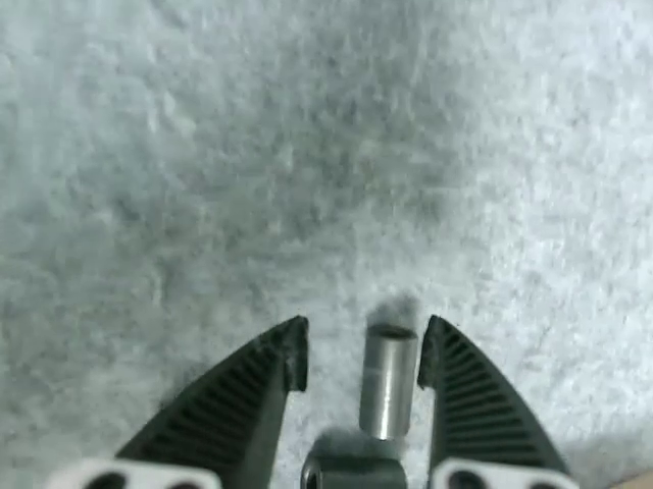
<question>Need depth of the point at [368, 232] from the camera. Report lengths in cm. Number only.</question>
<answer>16.0</answer>
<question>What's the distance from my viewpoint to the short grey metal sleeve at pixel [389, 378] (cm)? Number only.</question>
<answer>15.2</answer>
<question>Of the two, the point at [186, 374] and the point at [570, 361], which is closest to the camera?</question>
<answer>point at [186, 374]</answer>
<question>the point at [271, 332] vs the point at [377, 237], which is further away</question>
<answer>point at [377, 237]</answer>
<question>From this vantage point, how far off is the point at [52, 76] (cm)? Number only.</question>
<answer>12.1</answer>
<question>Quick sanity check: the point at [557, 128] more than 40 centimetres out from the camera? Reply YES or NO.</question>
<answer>NO</answer>
